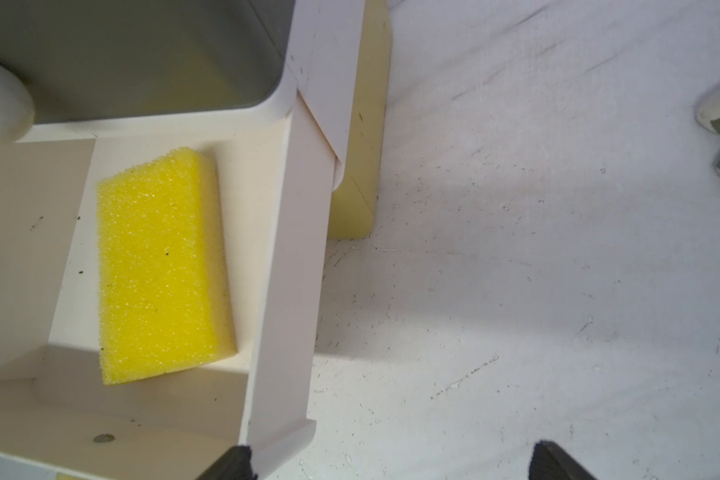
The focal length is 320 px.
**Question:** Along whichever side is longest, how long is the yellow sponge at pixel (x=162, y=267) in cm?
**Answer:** Approximately 11.6 cm.

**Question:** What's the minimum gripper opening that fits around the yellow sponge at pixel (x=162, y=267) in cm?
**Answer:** Approximately 7.4 cm.

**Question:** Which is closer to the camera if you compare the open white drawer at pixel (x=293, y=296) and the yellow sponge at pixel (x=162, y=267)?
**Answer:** The open white drawer.

